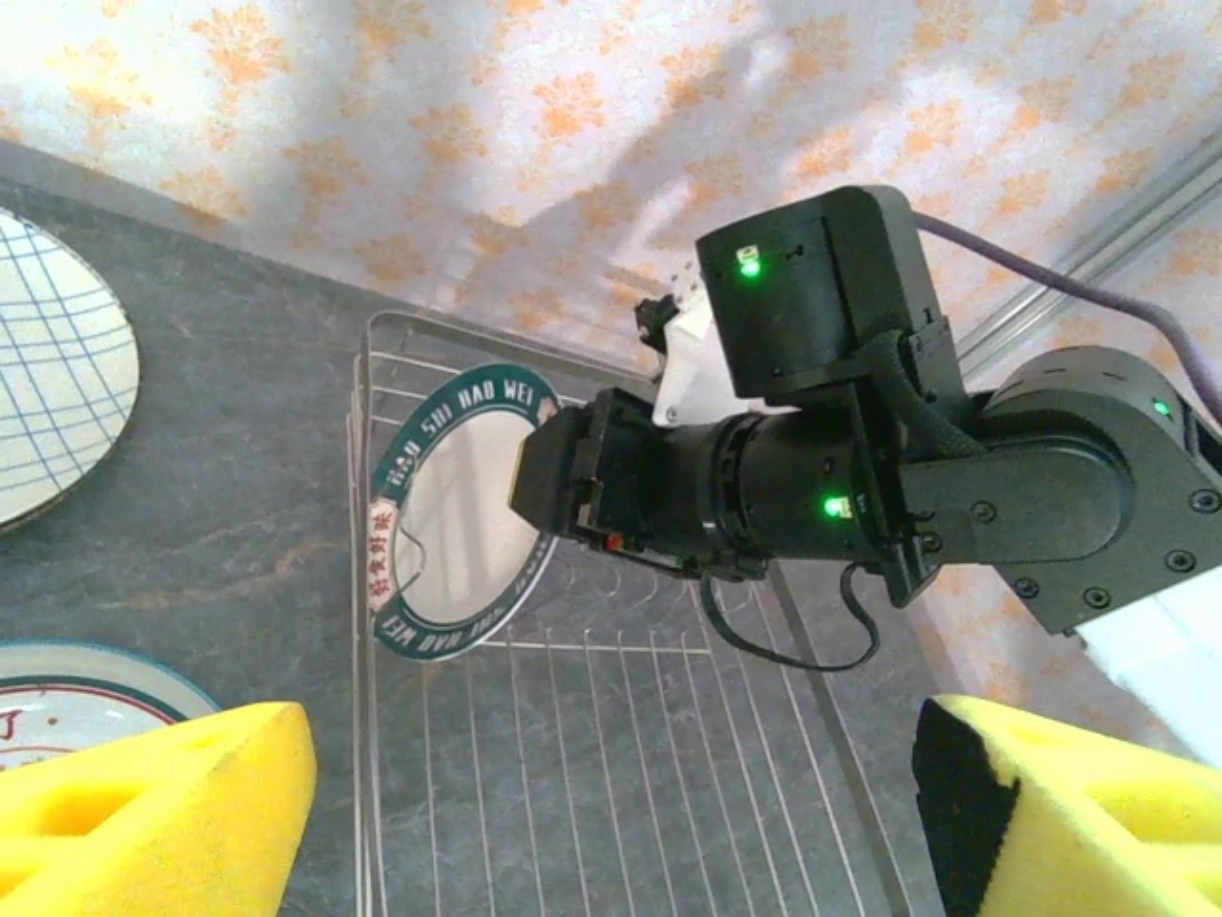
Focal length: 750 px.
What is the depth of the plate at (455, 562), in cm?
45.3
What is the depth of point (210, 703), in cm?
37.8
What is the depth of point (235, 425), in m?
0.503
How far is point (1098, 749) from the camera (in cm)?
7.5
